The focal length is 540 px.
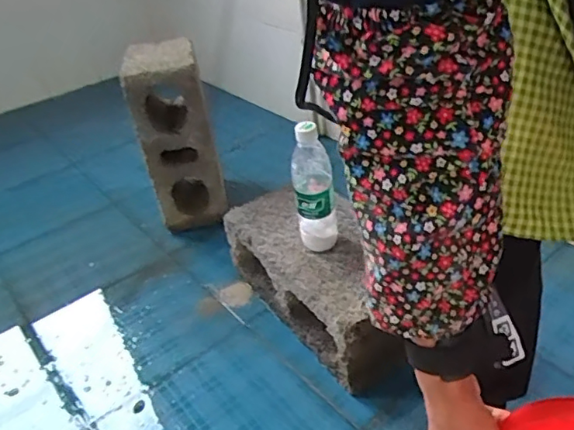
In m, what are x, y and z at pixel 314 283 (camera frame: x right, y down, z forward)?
(0.043, 0.106, 0.852)

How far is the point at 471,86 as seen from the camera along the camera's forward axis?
0.960 feet

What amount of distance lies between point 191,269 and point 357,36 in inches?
35.91

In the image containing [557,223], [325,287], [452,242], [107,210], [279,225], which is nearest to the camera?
[452,242]

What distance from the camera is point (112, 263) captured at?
1.193 m

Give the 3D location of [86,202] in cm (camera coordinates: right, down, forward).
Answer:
(-49.8, -3.2, 138.1)

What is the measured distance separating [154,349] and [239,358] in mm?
153

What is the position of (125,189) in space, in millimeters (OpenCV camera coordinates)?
(-417, -67, 1425)

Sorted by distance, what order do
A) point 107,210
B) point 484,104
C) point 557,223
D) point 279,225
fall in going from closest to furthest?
1. point 484,104
2. point 557,223
3. point 279,225
4. point 107,210

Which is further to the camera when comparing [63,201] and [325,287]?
[63,201]

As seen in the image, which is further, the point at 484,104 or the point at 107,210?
the point at 107,210

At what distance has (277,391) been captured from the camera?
876mm

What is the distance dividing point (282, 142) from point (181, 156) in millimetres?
444

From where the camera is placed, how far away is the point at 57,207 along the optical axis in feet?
4.461

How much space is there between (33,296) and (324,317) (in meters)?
0.654

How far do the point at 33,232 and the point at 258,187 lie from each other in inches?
21.45

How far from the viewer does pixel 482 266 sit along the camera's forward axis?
0.368 metres

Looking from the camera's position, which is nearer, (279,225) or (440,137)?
(440,137)

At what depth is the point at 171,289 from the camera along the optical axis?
3.608ft

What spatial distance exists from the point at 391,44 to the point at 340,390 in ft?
2.253

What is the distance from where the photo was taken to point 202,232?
48.71 inches

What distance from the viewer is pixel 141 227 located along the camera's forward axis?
1287mm

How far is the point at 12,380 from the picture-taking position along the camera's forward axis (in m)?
0.954
